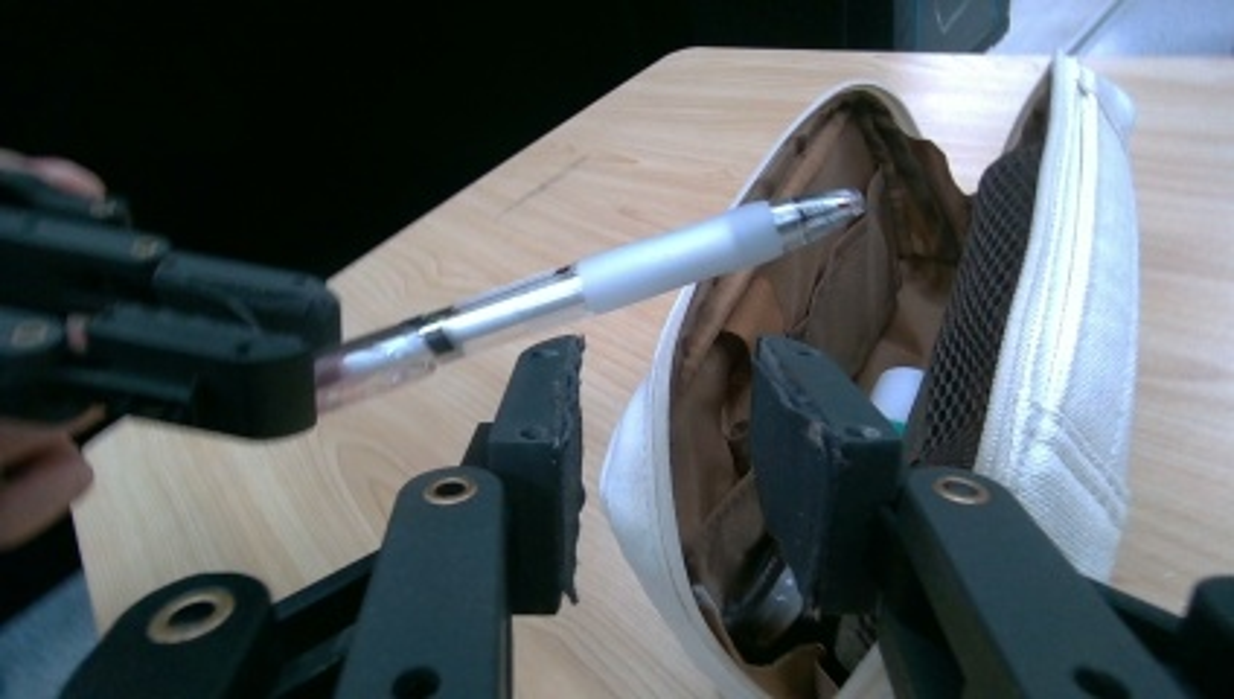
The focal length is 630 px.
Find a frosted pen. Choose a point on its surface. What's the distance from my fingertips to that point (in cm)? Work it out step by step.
Where the fingertips would meet: at (665, 397), depth: about 11.2 cm
Frosted pen: at (761, 228), depth: about 11.7 cm
Ahead = object depth - fingertip depth = 11.7 - 11.2 = 0.5 cm
Right of the fingertips: about 1.8 cm
Down from the fingertips: about -3.1 cm
Straight-line distance = sqrt(ahead^2 + right^2 + down^2) = sqrt(0.5^2 + 1.8^2 + (-3.1)^2) = 3.6 cm
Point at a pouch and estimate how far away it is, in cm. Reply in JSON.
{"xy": [973, 286], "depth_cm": 17.8}
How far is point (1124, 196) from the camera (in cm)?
15.1
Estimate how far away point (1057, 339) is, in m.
0.114
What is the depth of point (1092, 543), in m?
0.099
